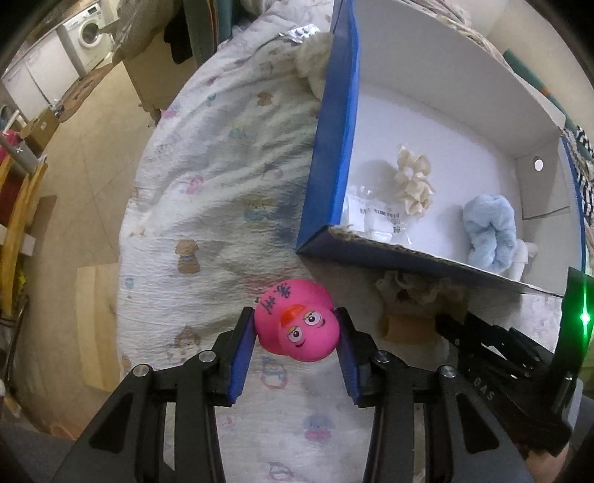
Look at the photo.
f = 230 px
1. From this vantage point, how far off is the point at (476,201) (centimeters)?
16.8 cm
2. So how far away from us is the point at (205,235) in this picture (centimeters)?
17.3 cm
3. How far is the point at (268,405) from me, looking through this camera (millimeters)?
144 mm
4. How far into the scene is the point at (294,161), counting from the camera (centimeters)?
20.2 cm
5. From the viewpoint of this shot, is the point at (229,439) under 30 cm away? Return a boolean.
true
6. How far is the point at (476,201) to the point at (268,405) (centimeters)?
25.9 cm
